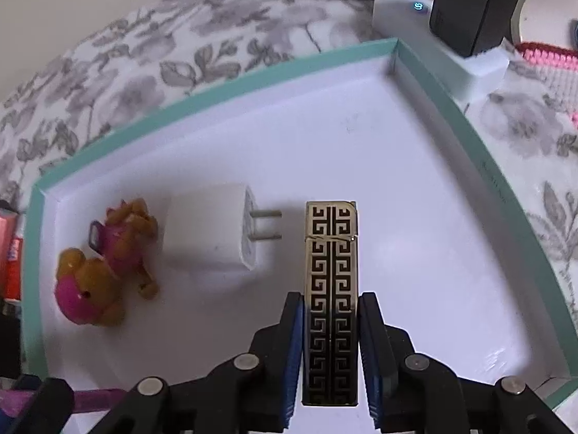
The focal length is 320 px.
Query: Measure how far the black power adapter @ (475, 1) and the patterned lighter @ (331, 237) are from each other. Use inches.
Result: 6
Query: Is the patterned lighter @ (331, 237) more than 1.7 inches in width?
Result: No.
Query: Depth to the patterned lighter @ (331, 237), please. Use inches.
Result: 5
